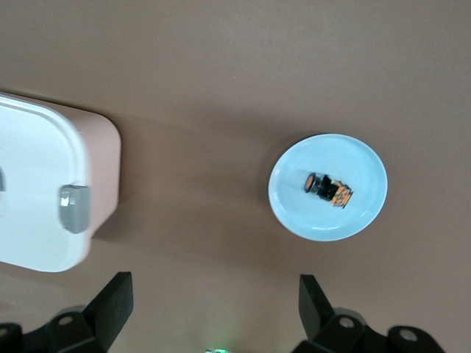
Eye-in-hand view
1. In gripper-forward terms, how far away is the switch at 328,188 from the tips?
A) 28.1 cm
B) 47.7 cm
A
2. How big a vertical shift, in the tool frame, aims the gripper at the switch at 328,188?
up: 1.0 cm
3. Tell me the sideways offset of the switch at 328,188 relative to the end effector.
A) left: 15.5 cm
B) right: 15.5 cm
B
